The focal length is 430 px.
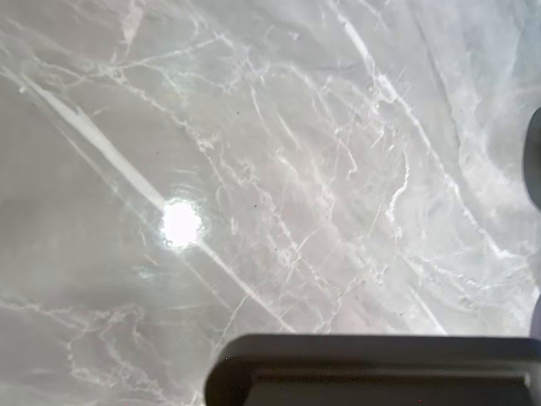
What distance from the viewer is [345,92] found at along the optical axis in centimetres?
22.8

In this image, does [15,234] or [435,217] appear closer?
[15,234]

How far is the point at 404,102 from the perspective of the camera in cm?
24.7

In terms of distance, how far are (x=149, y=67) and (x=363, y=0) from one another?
0.389 feet

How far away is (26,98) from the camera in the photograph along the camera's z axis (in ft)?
0.559

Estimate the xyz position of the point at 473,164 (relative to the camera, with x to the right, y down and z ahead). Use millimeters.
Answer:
(138, -26, 274)

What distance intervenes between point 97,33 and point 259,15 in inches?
2.58

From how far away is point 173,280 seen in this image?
7.32 inches

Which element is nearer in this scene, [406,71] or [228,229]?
[228,229]

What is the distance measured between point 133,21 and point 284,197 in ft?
0.274

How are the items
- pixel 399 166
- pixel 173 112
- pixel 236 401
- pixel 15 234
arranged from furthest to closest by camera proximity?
pixel 399 166 > pixel 173 112 > pixel 15 234 > pixel 236 401

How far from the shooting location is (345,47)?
229mm

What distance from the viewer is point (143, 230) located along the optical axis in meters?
0.182

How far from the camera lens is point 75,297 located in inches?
6.77

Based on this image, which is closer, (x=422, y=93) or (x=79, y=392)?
(x=79, y=392)

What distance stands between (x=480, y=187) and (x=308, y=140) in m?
0.141

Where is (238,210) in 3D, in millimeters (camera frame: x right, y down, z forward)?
(-12, 4, 199)

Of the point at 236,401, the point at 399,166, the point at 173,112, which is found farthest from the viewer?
the point at 399,166

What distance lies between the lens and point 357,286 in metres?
0.226

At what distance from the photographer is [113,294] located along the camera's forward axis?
0.177m

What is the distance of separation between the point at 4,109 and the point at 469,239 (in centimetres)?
24.2

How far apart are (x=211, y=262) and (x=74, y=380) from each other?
60 millimetres

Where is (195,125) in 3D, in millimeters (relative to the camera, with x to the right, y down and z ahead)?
(-27, -29, 193)
